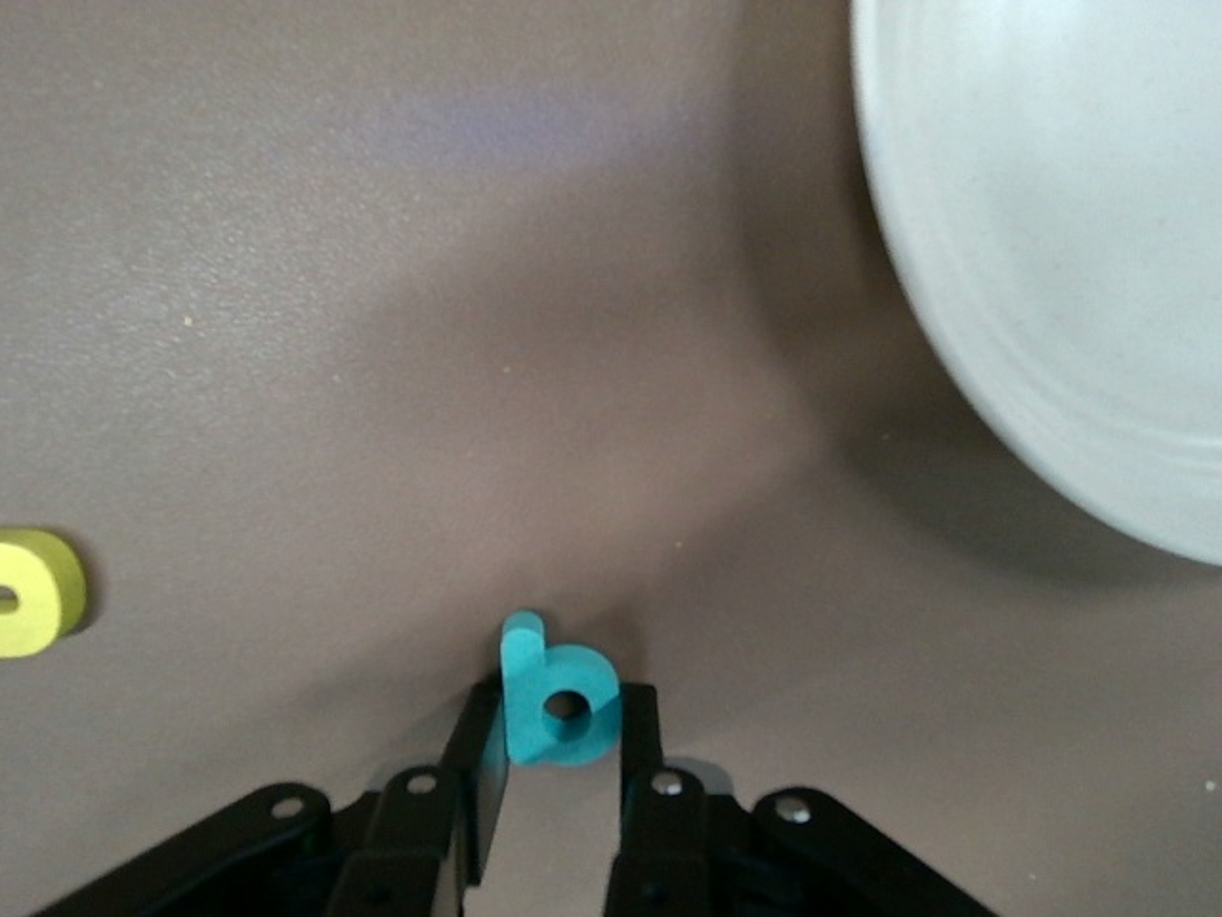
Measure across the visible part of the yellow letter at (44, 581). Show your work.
True size: about 2.2 cm
Edge pixels: (44, 530), (44, 648)
Size in pixels = 648 - 530 = 118 px
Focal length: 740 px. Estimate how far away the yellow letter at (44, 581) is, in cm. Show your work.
Distance from the camera = focal length * true size / size in pixels = 740 * 2.2 / 118 = 13.8 cm
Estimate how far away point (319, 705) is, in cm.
15.5
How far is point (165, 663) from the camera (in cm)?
15.0
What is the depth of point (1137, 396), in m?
0.145
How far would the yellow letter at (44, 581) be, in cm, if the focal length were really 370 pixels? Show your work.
Distance from the camera = focal length * true size / size in pixels = 370 * 2.2 / 118 = 6.9 cm
